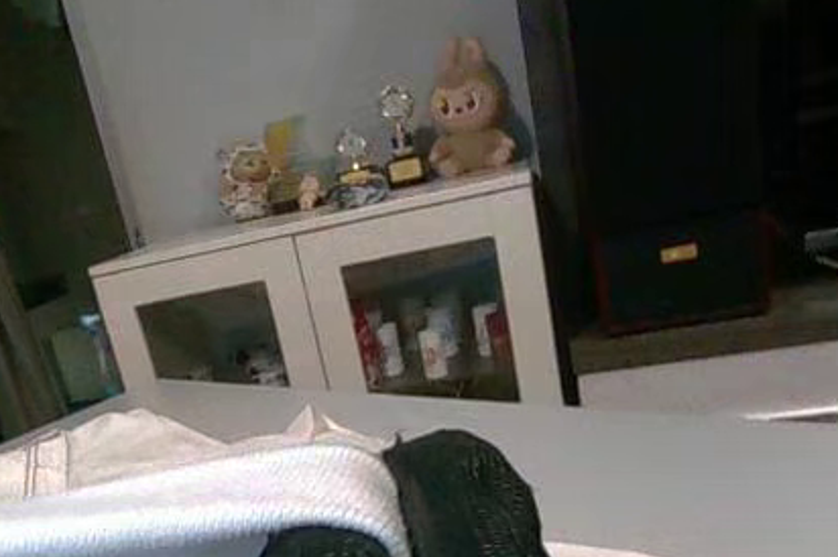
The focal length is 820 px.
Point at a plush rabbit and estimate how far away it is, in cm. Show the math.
Position in the image: (466, 104)
Opposite edges: (430, 107), (503, 107)
Apparent size = 503 - 430 = 73 px
Real size ≈ 13.4 cm
Depth = focal length × real size / apparent size = 820 × 13.4 / 73 = 150.5 cm
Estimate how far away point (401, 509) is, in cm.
8.3
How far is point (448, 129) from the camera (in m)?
1.529
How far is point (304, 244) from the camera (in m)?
1.339
